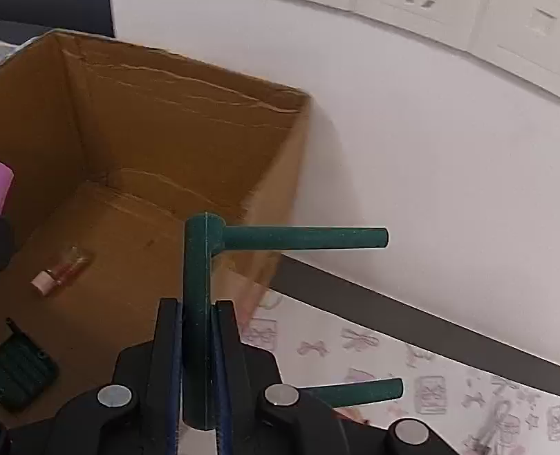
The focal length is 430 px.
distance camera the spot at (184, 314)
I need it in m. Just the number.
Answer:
0.117
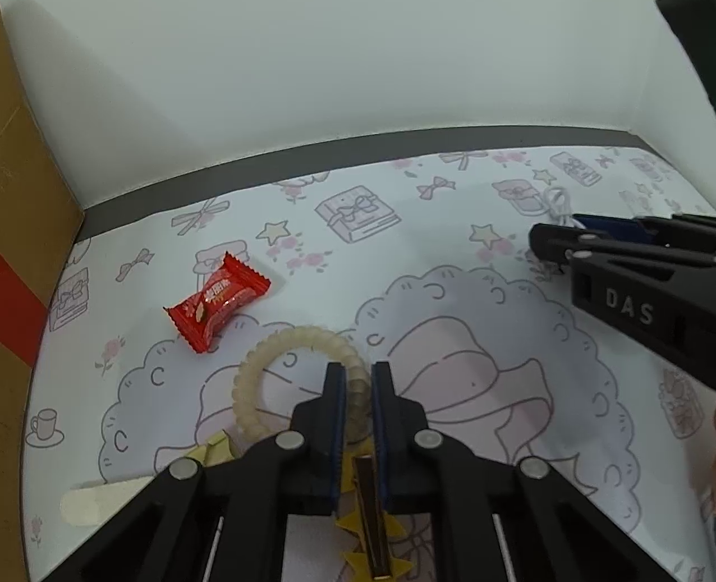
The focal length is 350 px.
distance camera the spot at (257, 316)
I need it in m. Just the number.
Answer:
0.152
